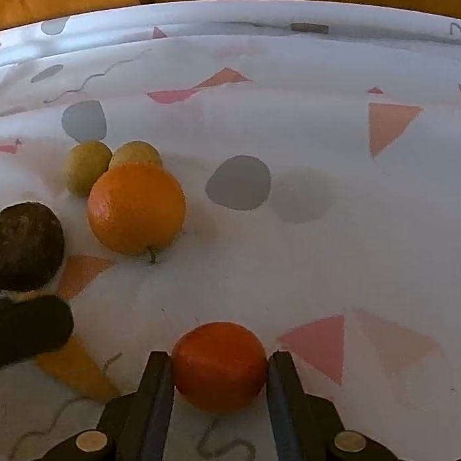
### If someone viewed this photo upside down, would the small yellowish fruit @ (88, 160) look higher than the red tomato @ (218, 361) to them?
No

### Is the pixel column number of the small orange fruit @ (136, 205) lower than that of the image's centre column?
Yes

### Which side of the image has the small orange fruit @ (136, 205) in it, left or right?
Left

### In a mirror-image copy of this photo, is the small yellowish fruit @ (88, 160) to the right or left of the red tomato @ (218, 361)?
Right

### One person says the red tomato @ (218, 361) is left of the small yellowish fruit @ (88, 160) in the camera view; another says right. Which word did the mistaken person use: right or left?
Left

### If you index the photo as a matrix with rows counted from the top, does the red tomato @ (218, 361) sit in a later row than the small orange fruit @ (136, 205)?
Yes

